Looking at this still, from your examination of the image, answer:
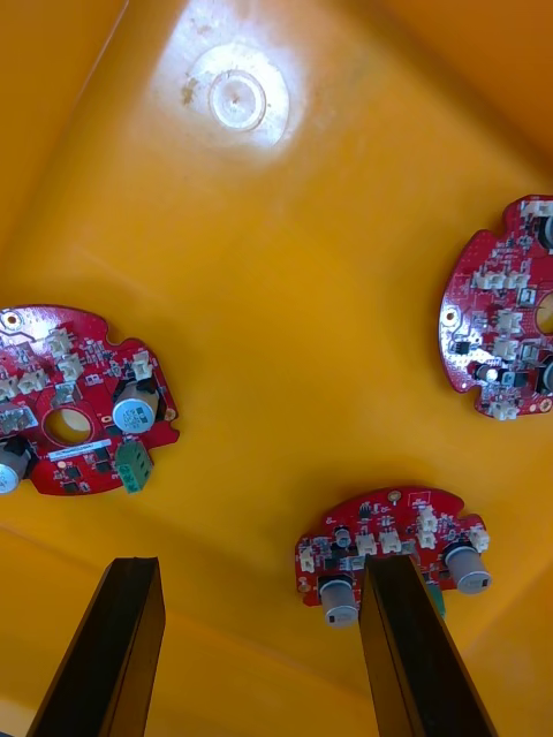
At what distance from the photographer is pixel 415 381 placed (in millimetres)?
199

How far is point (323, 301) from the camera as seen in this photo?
18.6 cm

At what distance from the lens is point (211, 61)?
15.8 cm

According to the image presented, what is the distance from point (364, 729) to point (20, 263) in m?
0.288

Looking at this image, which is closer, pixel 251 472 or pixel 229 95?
pixel 229 95

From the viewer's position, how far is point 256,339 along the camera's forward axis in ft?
0.620

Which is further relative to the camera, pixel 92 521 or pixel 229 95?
pixel 92 521

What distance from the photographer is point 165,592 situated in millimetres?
225

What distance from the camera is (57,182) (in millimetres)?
167

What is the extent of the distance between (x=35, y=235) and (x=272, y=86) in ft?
0.343

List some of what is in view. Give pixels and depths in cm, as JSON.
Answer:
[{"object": "others", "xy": [80, 403], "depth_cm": 18.3}]

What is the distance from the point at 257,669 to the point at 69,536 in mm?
119

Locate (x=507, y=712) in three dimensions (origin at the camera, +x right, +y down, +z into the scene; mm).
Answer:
(118, 174, 220)

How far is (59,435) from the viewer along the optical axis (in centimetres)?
19.3

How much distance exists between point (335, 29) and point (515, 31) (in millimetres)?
58

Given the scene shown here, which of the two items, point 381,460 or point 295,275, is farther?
point 381,460

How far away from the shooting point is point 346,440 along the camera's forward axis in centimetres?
20.5

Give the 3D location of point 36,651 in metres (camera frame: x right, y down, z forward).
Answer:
(-0.094, 0.120, 0.183)
